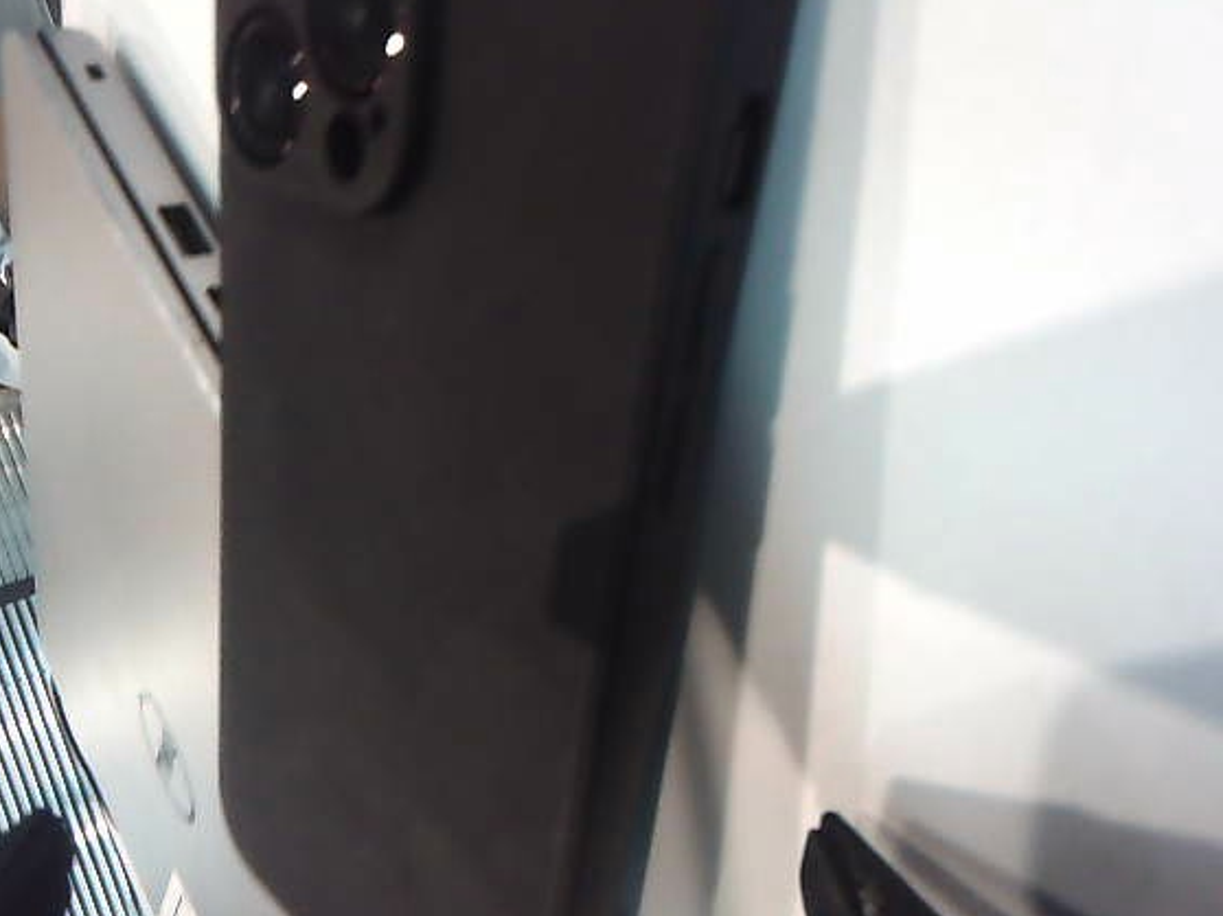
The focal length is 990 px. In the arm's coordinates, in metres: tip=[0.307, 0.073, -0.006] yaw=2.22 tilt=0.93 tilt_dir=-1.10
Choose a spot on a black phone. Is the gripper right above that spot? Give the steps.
Black phone: at (494, 141)
Where the gripper would land: (614, 759)
Offset right in the picture ~ -0.023 m
Offset up in the picture ~ 0.061 m
Picture right, in the arm's axes = (cos(yaw), sin(yaw)) = (cos(2.22), sin(2.22)) = (-0.605, 0.797)
Picture up, in the arm's axes = (-sin(yaw), cos(yaw)) = (-0.797, -0.605)
Move = offset right * picture right + offset up * picture up = -0.023 * (-0.605, 0.797) + 0.061 * (-0.797, -0.605) = (-0.035, -0.055) m
New position = tip + move = (0.307, 0.073) + (-0.035, -0.055) = (0.272, 0.018) m
Length of the move = sqrt((-0.035)**2 + (-0.055)**2) = 0.065 m
Lined up (within 0.02 m)? 0.065 >= 0.02, so no
